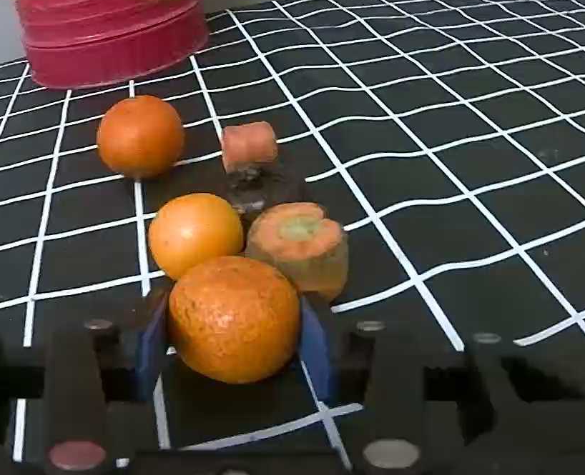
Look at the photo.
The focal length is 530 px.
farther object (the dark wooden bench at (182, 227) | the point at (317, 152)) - No dark wooden bench in this image.
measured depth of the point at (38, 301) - 19.1 centimeters.
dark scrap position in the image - (257, 188)
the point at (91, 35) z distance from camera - 33.0 centimeters.
